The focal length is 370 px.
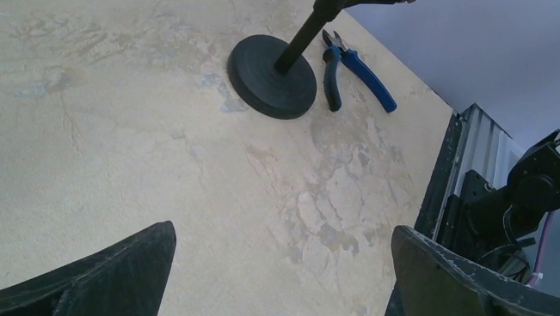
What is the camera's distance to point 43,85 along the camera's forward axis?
31.2 centimetres

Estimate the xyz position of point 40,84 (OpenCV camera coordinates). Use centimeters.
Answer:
(-19.4, -5.9, 31.2)

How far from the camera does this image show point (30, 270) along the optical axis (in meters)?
0.240

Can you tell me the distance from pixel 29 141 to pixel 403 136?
17.06 inches

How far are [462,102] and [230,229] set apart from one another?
56.3 centimetres

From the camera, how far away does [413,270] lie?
0.382 feet

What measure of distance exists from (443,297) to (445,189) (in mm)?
452

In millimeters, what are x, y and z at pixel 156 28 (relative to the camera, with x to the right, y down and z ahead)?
(-131, -138, 408)

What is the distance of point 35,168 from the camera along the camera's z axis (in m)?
0.274

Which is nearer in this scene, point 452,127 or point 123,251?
point 123,251

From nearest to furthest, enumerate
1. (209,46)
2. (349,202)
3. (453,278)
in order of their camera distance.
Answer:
(453,278), (349,202), (209,46)

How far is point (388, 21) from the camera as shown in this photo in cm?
67.4

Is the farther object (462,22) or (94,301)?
(462,22)

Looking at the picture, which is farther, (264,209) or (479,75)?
(479,75)

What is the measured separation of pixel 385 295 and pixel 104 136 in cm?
29.6

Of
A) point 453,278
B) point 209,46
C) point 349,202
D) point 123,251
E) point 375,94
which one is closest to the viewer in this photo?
point 453,278

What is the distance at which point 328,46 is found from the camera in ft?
1.795

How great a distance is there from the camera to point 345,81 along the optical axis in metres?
0.525

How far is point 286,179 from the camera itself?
37.8 cm

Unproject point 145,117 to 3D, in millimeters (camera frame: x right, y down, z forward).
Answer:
(-120, -36, 341)

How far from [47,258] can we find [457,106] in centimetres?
68.9

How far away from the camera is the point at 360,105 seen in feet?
1.682

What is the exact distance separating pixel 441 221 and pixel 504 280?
0.409 meters
